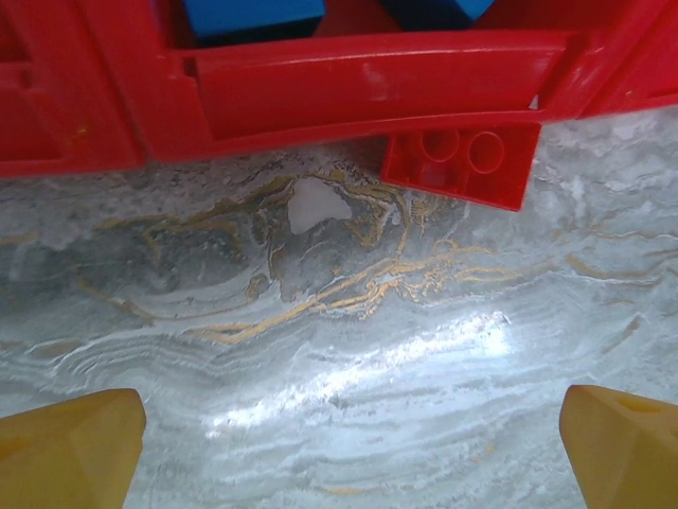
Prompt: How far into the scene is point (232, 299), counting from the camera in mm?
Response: Maybe 140 mm.

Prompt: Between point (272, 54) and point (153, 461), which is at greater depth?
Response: point (153, 461)

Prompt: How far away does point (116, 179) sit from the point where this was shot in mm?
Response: Its depth is about 125 mm.

